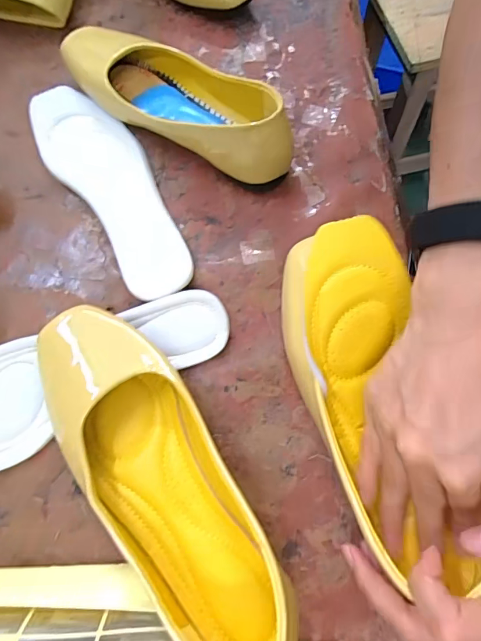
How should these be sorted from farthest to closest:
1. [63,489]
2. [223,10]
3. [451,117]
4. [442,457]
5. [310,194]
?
[223,10] > [310,194] > [63,489] > [451,117] > [442,457]

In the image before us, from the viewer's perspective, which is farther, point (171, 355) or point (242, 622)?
point (171, 355)

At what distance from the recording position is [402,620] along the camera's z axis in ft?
0.714

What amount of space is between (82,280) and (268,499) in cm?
21.9

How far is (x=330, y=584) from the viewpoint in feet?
0.875

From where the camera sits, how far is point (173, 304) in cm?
30.9

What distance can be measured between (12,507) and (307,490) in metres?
0.197

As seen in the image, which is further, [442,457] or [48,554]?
[48,554]

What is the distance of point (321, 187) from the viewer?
349 mm

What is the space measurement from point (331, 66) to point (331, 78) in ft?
0.057

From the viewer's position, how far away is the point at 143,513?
27.3 cm

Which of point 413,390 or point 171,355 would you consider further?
point 171,355

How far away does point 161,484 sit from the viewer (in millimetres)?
279

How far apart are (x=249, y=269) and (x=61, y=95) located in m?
0.247

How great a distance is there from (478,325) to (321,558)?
177 millimetres

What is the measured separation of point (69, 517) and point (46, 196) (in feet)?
0.842

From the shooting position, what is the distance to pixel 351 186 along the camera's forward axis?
34.7cm

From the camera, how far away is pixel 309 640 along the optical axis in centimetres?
26.0

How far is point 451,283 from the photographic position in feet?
0.693

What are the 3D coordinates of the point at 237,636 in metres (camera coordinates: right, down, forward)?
(-0.001, 0.178, 0.246)

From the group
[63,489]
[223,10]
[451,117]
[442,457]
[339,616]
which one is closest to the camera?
[442,457]

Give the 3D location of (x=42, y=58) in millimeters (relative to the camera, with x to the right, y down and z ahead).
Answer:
(-200, -266, 414)

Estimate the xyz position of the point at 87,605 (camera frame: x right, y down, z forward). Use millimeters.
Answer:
(-87, 163, 255)
